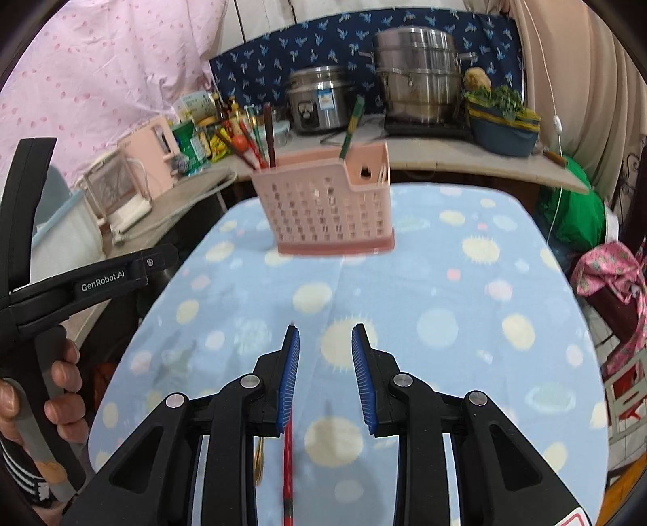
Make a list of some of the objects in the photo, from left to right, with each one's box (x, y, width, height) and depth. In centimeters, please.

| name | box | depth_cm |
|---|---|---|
| green can | [172, 121, 35, 55] | 70.3 |
| pink plastic basket | [251, 142, 144, 114] | 32.0 |
| white plastic container | [259, 121, 31, 31] | 75.3 |
| silver rice cooker | [286, 66, 68, 68] | 70.3 |
| green leafy vegetable | [466, 85, 59, 36] | 39.3 |
| blue basket | [469, 116, 70, 41] | 47.5 |

